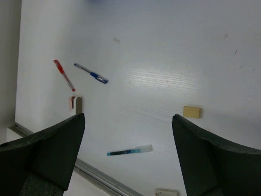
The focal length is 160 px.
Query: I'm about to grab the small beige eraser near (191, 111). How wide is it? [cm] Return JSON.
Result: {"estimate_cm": 2.3}
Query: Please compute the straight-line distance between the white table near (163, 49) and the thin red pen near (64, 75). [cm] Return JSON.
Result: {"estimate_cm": 35.9}
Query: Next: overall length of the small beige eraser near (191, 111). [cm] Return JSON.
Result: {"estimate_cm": 3.6}
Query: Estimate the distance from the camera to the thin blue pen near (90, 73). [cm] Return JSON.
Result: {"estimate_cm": 48.0}
